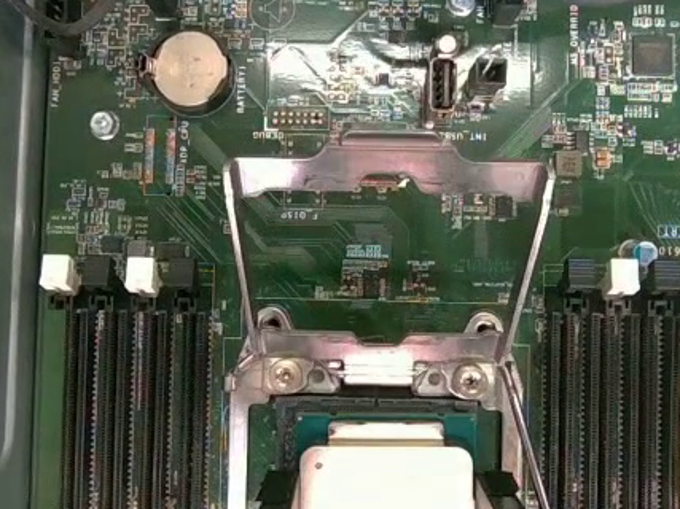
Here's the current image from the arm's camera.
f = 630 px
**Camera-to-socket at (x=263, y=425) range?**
16.2 cm

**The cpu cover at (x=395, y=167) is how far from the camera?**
16.4 cm

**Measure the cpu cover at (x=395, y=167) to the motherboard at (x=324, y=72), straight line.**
3.2 cm

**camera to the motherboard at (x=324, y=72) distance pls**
16.9 cm

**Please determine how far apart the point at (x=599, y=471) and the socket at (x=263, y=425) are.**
8.7 cm

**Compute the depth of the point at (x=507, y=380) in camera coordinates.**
16.2 cm

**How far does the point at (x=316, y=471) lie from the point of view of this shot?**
15.6 cm

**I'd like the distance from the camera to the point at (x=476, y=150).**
16.7 cm

